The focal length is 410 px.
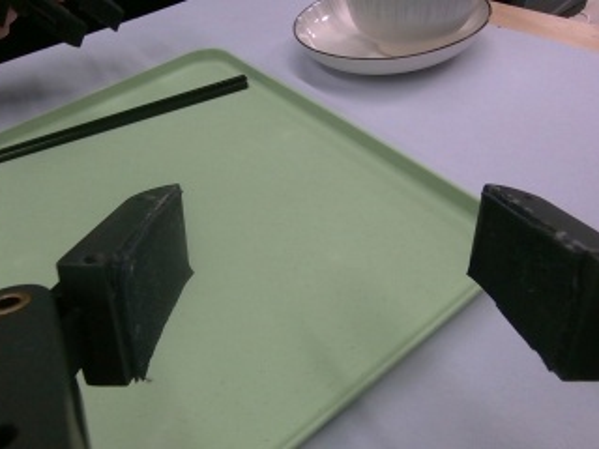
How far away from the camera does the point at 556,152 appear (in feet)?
0.863

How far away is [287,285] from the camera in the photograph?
8.72 inches

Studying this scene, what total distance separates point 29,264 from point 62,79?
30.1cm

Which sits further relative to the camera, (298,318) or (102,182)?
(102,182)

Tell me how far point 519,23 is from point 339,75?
19.4 centimetres

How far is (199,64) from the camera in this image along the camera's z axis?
0.429 metres

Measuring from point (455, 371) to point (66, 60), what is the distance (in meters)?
0.562

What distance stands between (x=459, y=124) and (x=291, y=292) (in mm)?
185

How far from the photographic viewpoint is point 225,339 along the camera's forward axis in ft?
0.672

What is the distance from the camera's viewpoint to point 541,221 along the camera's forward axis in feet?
0.272

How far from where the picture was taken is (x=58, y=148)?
0.359 m

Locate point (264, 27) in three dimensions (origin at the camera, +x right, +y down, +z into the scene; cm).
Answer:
(-4.1, -23.6, 48.6)

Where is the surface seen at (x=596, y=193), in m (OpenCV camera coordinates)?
(0.175, -0.018, 0.235)

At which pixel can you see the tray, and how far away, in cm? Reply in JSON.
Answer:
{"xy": [306, 141], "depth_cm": 30.8}

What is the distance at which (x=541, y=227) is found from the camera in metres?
0.082

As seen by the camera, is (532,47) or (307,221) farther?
(532,47)

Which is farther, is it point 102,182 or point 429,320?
point 102,182

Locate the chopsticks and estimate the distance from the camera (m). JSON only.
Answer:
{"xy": [118, 118], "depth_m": 0.371}

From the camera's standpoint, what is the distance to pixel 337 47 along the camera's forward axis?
402 millimetres
